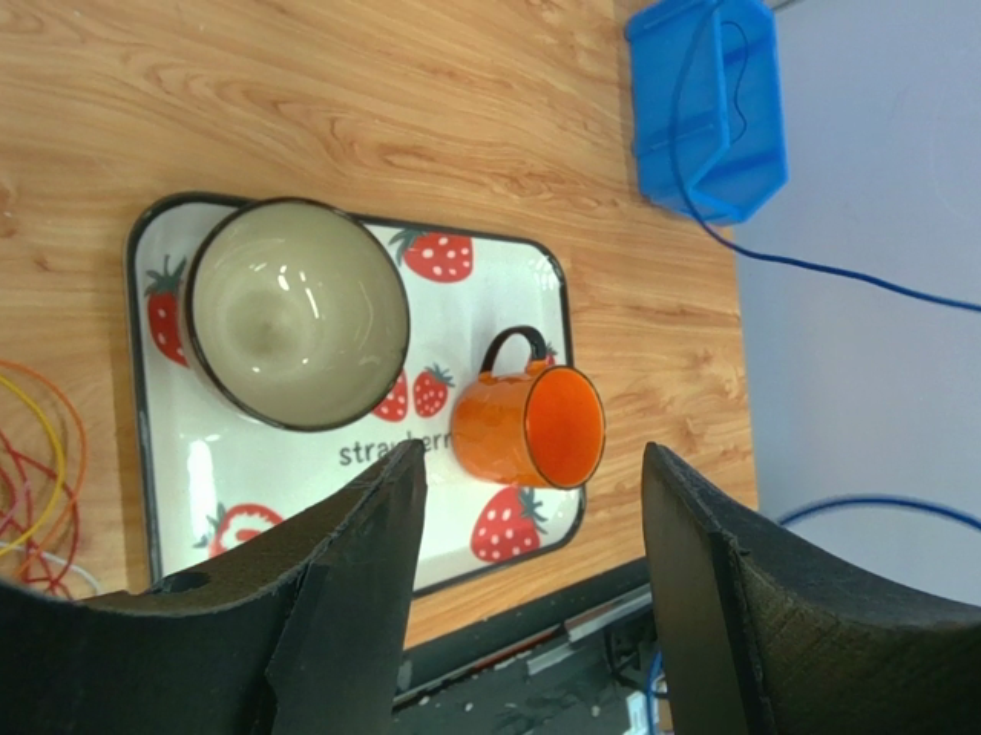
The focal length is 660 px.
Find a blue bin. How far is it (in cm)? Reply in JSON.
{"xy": [724, 184], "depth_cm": 80.1}
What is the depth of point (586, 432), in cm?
51.4
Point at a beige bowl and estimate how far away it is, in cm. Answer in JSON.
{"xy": [293, 314], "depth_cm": 41.2}
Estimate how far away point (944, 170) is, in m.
0.777
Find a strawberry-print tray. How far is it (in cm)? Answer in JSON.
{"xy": [239, 473], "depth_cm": 39.2}
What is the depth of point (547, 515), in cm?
57.9
